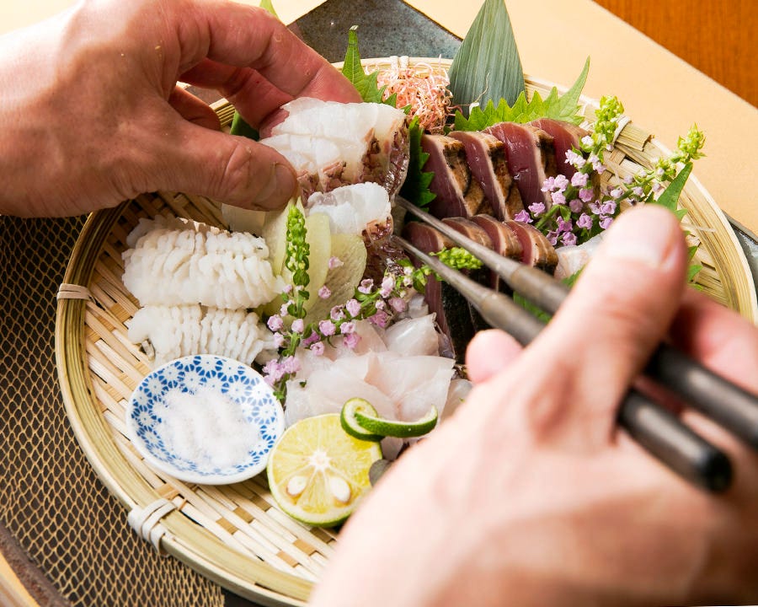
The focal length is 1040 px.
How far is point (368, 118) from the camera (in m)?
0.511
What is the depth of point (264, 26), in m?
0.497
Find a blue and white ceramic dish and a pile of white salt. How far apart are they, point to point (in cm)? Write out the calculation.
Blue and white ceramic dish: pixel (205, 381), depth ≈ 47.8 cm
Pile of white salt: pixel (205, 428), depth ≈ 46.1 cm
Gap in the image plane ≈ 2.0 cm
Depth gap = 47.8 - 46.1 = 1.7 cm
Straight-line distance = √(gap in the image plane² + depth gap²) = √(2.0² + 1.7²) = 2.6 cm
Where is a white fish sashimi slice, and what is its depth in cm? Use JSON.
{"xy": [353, 140], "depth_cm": 51.0}
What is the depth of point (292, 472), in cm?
44.2
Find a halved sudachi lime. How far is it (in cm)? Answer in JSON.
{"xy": [320, 470], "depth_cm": 44.5}
